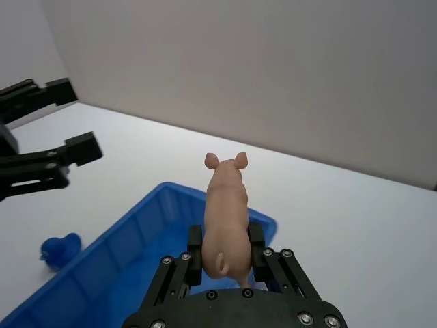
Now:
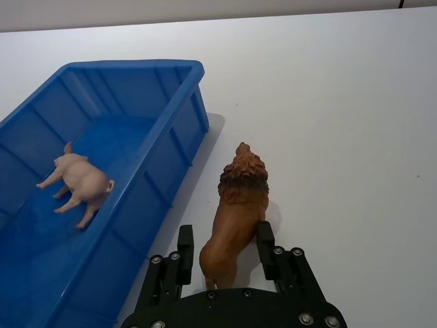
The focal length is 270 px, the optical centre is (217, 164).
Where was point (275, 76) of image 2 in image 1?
[324, 227]
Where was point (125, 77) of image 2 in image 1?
hidden
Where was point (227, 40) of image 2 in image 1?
[285, 177]
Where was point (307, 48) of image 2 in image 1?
[353, 207]
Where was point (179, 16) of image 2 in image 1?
[246, 139]
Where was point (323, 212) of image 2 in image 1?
out of view
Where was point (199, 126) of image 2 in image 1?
hidden
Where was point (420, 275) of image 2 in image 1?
out of view
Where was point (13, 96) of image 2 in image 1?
[98, 174]
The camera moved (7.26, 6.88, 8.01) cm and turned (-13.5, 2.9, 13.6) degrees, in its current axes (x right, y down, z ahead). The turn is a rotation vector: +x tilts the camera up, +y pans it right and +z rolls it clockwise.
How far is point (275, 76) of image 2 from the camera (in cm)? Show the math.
Match in image 1: (324, 227)
Lens distortion: small
Corrected for the turn = (324, 227) rotated by (13.5, -2.9, -13.6) degrees = (311, 138)
Parallax in y = 138 − 76 = 62 px
Pixels from centre = 138 − 164 = -26 px
Depth = (focal length × move down − pixels from centre × move ahead) / parallax = (270 × 6.88 − (-26) × 8.01) / 62 = (1857.6 − (-208.26)) / 62 = 2065.86 / 62 = 33.3 cm
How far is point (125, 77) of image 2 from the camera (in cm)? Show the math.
Match in image 1: hidden, so can't triangulate
Depth by eye ≈ 28.3 cm
